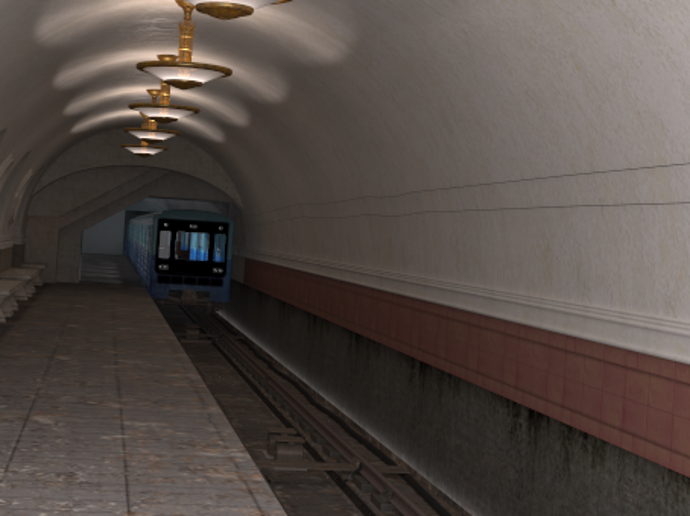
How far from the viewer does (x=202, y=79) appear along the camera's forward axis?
45.4 ft

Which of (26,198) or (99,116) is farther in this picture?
(26,198)

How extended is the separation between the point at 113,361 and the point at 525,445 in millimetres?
5708

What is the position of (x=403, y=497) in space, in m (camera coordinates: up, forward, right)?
(-2.26, 12.87, 0.55)

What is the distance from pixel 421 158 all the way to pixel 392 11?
9.92 ft

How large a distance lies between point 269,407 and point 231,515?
44.4 ft

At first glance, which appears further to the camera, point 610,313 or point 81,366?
point 81,366

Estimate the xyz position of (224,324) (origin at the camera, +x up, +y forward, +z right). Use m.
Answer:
(-1.82, 37.02, -3.33)

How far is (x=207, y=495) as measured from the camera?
8.14 metres

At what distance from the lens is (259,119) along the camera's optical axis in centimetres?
2215

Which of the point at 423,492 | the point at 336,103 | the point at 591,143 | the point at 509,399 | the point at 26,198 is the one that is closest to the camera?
the point at 591,143

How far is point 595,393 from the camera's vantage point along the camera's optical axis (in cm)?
993

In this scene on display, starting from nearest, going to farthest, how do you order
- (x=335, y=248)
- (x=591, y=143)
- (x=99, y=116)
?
(x=591, y=143)
(x=335, y=248)
(x=99, y=116)

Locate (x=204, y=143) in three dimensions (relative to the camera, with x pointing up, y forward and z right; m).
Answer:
(2.69, 31.42, -3.30)

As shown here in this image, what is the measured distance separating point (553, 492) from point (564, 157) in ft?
9.04

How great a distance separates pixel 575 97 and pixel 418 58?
9.57 feet

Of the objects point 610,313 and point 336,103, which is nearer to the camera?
point 610,313

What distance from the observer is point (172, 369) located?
15190mm

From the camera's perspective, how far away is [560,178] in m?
10.4

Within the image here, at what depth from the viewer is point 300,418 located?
19.1m

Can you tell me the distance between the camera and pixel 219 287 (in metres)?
35.9

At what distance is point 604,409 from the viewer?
32.0 feet

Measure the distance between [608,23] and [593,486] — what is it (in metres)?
3.64
